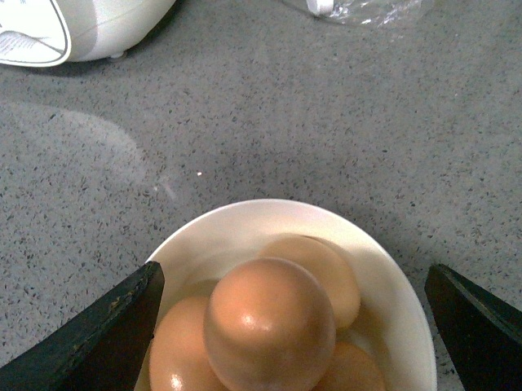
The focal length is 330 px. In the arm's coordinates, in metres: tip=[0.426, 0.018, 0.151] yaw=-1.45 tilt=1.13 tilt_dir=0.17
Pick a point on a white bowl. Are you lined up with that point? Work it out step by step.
White bowl: pixel (223, 238)
Going straight down, the gripper lands at: (287, 272)
Offset right in the picture ~ -0.028 m
Offset up in the picture ~ 0.032 m
Picture right, in the arm's axes = (cos(yaw), sin(yaw)) = (cos(-1.45), sin(-1.45)) = (0.121, -0.993)
Picture up, in the arm's axes = (-sin(yaw), cos(yaw)) = (0.993, 0.121)
Move = offset right * picture right + offset up * picture up = -0.028 * (0.121, -0.993) + 0.032 * (0.993, 0.121) = (0.028, 0.032) m
New position = tip + move = (0.426, 0.018) + (0.028, 0.032) = (0.454, 0.050) m
Length of the move = sqrt(0.028**2 + 0.032**2) = 0.043 m
Lined up (within 0.02 m)? 0.043 >= 0.02, so no
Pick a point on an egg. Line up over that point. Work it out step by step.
Egg: pixel (269, 329)
Going straight down, the gripper lands at: (287, 272)
Offset right in the picture ~ -0.005 m
Offset up in the picture ~ -0.019 m
Picture right, in the arm's axes = (cos(yaw), sin(yaw)) = (cos(-1.45), sin(-1.45)) = (0.121, -0.993)
Picture up, in the arm's axes = (-sin(yaw), cos(yaw)) = (0.993, 0.121)
Move = offset right * picture right + offset up * picture up = -0.005 * (0.121, -0.993) + (-0.019) * (0.993, 0.121) = (-0.019, 0.003) m
New position = tip + move = (0.426, 0.018) + (-0.019, 0.003) = (0.407, 0.021) m
Length of the move = sqrt((-0.019)**2 + 0.003**2) = 0.019 m
Lined up to begin with (within 0.02 m)? 0.019 < 0.02, so yes
